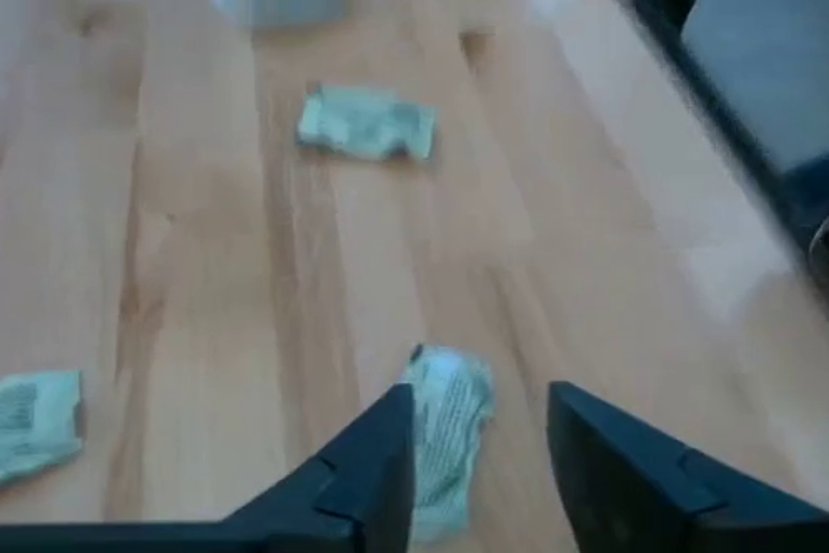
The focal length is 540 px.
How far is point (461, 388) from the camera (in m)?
0.16
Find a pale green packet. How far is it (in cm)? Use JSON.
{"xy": [358, 122], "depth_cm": 21.2}
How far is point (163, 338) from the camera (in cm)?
16.4
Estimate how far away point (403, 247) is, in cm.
18.6
